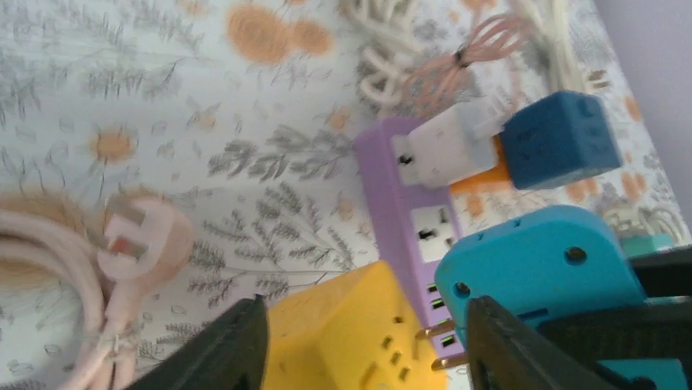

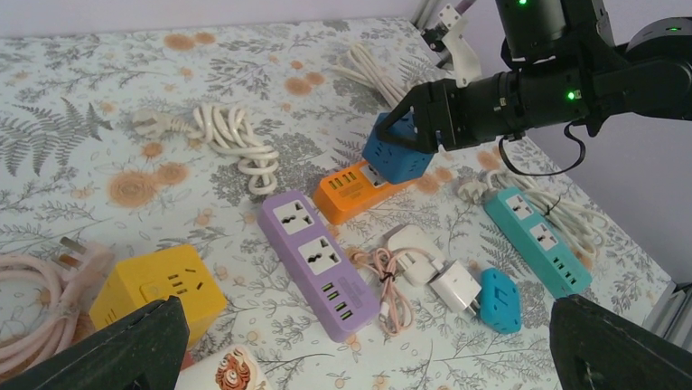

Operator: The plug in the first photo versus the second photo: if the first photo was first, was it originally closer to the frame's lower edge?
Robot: no
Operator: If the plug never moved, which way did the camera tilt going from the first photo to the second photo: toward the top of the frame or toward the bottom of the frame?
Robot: toward the top of the frame
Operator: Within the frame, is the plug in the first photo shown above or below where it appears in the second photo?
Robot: above
